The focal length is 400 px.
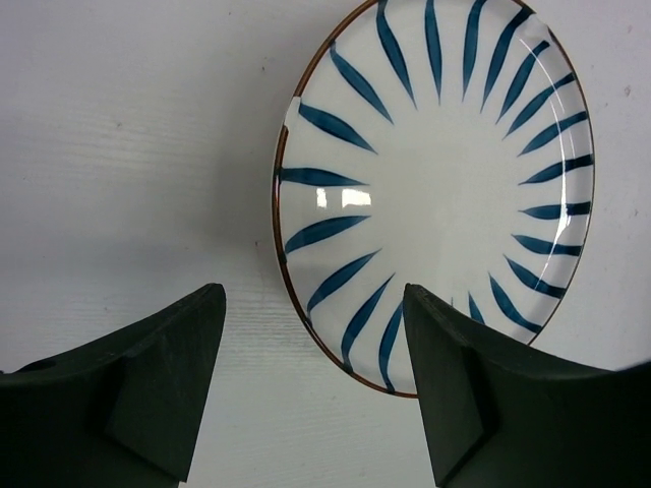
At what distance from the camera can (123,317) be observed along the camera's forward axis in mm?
200

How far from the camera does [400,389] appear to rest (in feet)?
0.68

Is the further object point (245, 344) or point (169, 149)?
point (245, 344)

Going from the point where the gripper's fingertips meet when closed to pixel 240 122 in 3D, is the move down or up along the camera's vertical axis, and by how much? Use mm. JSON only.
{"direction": "up", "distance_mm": 82}

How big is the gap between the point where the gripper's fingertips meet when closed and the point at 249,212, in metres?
0.08

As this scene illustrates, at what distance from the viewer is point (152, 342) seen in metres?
0.09

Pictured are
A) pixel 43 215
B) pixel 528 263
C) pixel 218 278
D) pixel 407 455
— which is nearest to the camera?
pixel 43 215

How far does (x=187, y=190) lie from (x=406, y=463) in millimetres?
246

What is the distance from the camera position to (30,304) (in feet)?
0.60

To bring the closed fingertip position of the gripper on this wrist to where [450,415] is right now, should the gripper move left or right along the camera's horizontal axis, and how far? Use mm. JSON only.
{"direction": "right", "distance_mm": 35}

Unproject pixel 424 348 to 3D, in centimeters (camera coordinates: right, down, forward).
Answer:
(2.9, 2.9, 11.8)

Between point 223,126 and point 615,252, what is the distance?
0.35 meters

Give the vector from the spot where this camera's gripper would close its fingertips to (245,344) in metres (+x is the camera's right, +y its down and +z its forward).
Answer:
(-0.041, 0.038, 0.078)

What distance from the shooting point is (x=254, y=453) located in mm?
242

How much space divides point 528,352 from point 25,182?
0.675 ft

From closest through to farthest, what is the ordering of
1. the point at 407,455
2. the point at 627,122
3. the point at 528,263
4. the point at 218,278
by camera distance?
1. the point at 218,278
2. the point at 528,263
3. the point at 407,455
4. the point at 627,122

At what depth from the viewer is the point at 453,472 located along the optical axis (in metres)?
0.09

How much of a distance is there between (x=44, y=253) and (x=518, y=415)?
203 millimetres

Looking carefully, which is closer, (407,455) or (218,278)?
(218,278)

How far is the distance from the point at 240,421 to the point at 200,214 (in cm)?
12.4

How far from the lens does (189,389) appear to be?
0.11m

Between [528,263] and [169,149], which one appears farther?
[528,263]

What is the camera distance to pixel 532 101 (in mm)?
219

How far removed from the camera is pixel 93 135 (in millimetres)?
182

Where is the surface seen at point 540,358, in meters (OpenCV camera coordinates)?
(0.042, 0.022, 0.078)

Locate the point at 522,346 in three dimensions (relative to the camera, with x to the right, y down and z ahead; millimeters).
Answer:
(43, 21, 87)

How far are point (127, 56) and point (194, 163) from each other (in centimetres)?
5.5
